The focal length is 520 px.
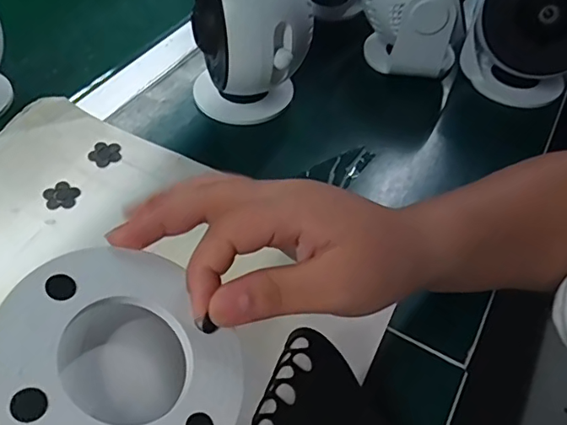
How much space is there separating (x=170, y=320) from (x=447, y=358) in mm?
199

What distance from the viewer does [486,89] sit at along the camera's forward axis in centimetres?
51.1

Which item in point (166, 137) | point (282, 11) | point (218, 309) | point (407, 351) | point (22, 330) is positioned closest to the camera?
point (22, 330)

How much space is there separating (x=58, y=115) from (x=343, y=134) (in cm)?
24.8

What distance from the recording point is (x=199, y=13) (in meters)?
0.427

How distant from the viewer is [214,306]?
0.678 feet

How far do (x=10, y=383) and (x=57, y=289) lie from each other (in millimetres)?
37

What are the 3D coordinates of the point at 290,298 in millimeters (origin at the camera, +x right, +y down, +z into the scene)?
(3, 35, 211)

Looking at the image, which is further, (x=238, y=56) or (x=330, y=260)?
(x=238, y=56)

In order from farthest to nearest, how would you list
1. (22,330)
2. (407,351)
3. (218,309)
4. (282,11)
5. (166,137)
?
(166,137) > (282,11) > (407,351) > (218,309) > (22,330)

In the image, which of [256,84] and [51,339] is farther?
[256,84]

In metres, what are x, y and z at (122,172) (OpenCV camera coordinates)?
(-0.130, -0.032, 0.420)

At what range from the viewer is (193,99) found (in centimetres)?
48.4

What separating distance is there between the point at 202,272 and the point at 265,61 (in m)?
0.244

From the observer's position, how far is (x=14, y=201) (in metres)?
0.395

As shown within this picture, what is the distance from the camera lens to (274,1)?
391 mm

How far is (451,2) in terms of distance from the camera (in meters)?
0.443

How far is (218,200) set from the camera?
0.730 ft

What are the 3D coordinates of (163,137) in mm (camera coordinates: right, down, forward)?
(-105, -65, 455)

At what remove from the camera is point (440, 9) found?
44.5 centimetres

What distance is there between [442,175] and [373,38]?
0.185 m

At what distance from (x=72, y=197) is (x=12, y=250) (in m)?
0.059

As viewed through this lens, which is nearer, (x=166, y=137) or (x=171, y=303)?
(x=171, y=303)
